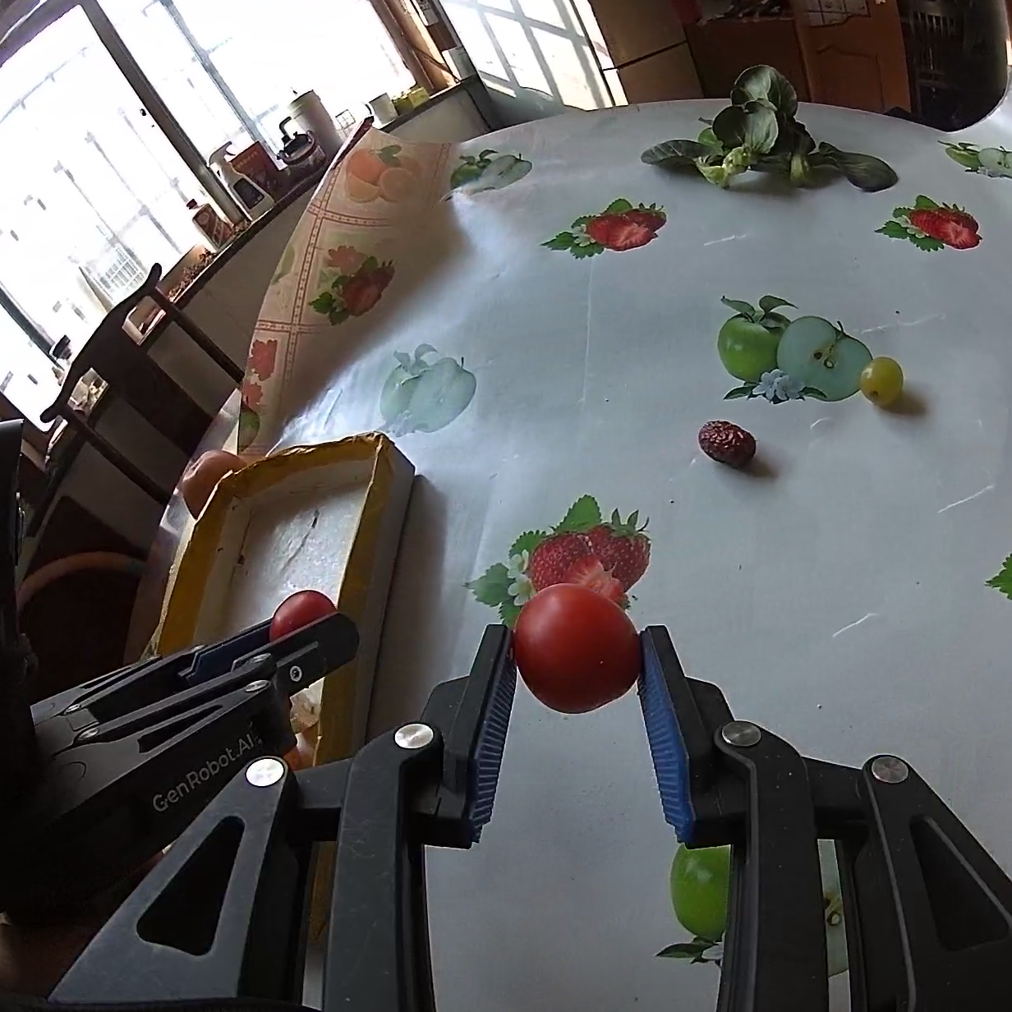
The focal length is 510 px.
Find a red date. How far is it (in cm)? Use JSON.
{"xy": [726, 442], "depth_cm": 23.3}
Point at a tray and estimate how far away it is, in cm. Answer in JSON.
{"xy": [371, 520], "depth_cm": 26.4}
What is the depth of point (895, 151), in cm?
30.3
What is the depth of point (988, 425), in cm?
19.4
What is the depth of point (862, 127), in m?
0.32
